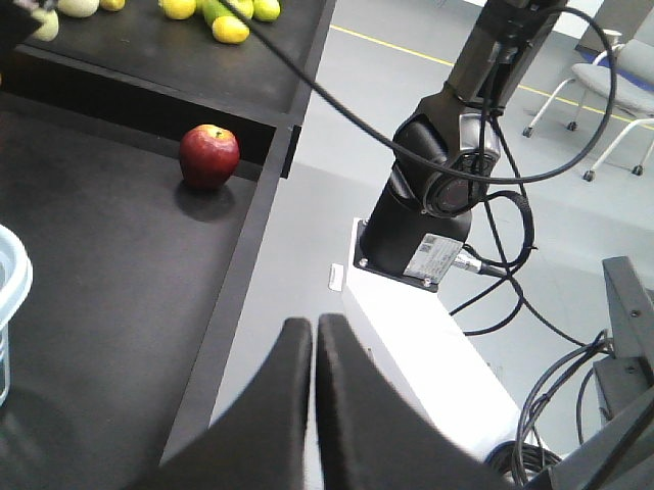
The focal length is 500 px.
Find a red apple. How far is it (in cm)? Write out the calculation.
Pixel: (209, 153)
Edge pixels: (209, 125), (209, 189)
Size in the image = 189 - 125 = 64 px
True size ≈ 8.4 cm
Depth = focal length · true size / size in the image = 500 · 8.4 / 64 = 65.6 cm
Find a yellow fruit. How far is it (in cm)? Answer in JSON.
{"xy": [230, 31], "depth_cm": 105.5}
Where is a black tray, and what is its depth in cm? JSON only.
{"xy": [135, 254], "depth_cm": 56.5}
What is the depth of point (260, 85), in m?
0.97
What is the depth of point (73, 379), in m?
0.44
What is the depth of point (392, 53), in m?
3.50
